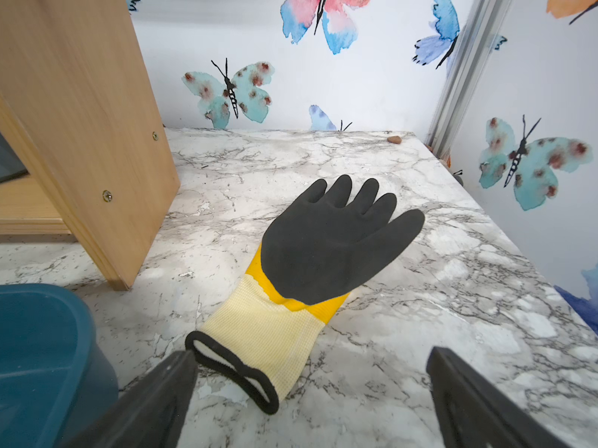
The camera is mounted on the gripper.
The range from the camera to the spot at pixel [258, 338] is 178 mm.
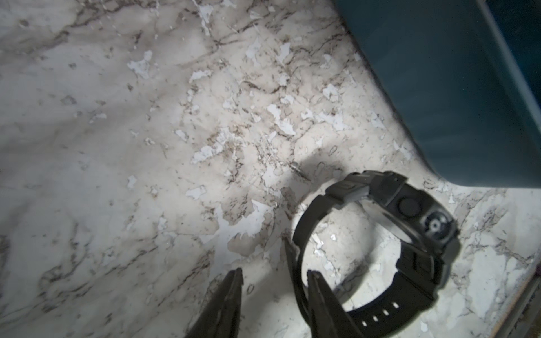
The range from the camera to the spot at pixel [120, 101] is 96 mm.
